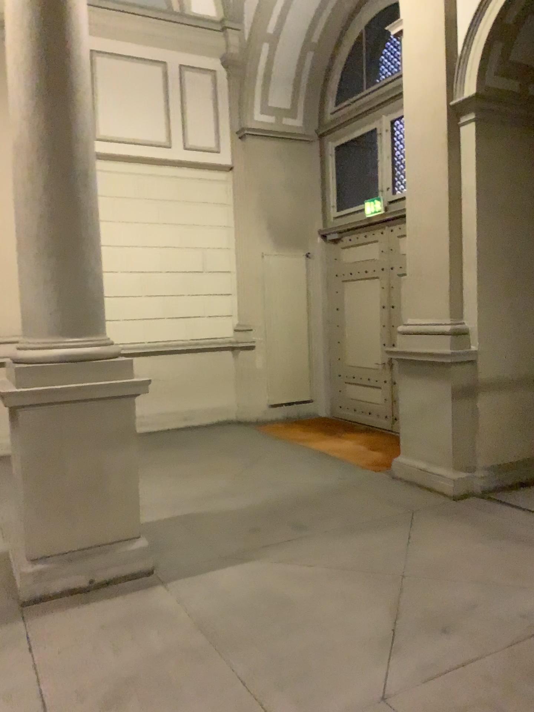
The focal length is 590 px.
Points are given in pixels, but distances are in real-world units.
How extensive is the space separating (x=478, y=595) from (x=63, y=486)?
260 cm

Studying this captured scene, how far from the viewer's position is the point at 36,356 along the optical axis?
12.0ft

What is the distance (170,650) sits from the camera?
3033 mm

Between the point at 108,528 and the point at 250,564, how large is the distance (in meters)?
0.97

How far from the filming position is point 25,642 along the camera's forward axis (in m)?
3.16

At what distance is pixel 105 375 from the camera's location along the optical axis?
3.84 m

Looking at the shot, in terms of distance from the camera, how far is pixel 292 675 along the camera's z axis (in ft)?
9.19

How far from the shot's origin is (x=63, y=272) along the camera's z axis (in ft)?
12.4

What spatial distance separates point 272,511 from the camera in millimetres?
4961

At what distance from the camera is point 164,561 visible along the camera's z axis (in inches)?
160

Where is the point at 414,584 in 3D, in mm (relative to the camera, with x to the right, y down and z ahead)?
(913, 1448, 3641)

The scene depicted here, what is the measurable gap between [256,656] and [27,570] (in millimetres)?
1576

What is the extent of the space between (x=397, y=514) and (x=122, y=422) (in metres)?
2.39

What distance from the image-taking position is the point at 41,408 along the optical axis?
11.9 feet

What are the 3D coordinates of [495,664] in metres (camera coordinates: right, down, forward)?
(1.09, 1.50, 2.82)

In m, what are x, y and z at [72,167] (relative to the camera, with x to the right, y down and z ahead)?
(-1.24, -1.16, 3.80)

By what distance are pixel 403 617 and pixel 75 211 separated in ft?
10.2

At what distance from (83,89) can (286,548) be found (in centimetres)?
342
